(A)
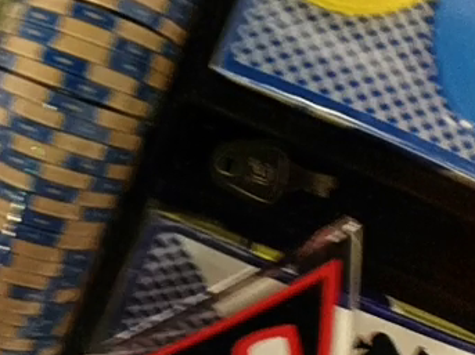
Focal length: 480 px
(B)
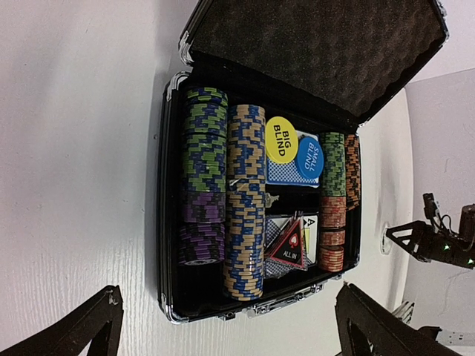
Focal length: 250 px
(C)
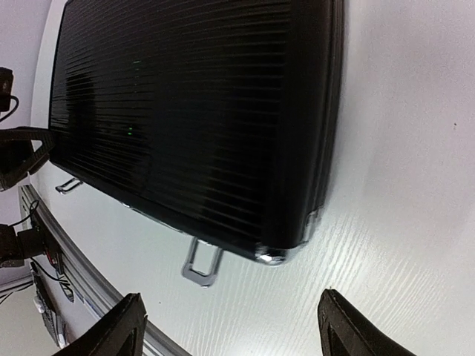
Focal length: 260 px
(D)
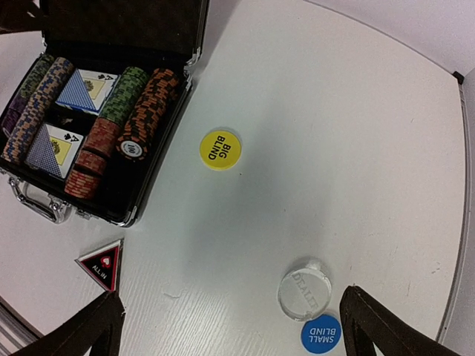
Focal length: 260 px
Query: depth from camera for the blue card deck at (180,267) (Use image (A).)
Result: 102 mm
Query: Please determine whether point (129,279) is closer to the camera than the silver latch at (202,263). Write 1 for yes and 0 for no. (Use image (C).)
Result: 0
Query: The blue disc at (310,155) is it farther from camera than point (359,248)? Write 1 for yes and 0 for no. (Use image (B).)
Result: 0
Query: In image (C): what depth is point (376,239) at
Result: 138 mm
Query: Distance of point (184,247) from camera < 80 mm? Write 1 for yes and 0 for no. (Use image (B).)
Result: 0
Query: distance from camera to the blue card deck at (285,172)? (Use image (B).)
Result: 265 mm
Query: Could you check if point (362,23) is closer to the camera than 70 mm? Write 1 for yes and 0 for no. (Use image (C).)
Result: 0
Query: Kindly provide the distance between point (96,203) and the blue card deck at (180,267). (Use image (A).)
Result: 23 mm
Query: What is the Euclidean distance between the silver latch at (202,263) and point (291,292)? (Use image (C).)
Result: 84 mm
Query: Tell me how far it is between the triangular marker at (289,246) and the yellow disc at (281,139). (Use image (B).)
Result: 112 mm
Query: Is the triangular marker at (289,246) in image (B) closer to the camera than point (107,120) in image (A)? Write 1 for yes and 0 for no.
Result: 0
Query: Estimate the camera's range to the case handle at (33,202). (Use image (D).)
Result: 280 mm
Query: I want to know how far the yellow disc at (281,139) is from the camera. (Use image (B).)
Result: 257 mm
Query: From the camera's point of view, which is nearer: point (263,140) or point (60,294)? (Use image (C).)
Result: point (263,140)
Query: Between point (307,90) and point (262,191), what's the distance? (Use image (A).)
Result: 30 mm
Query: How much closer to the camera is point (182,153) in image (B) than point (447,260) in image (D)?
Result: 78 mm
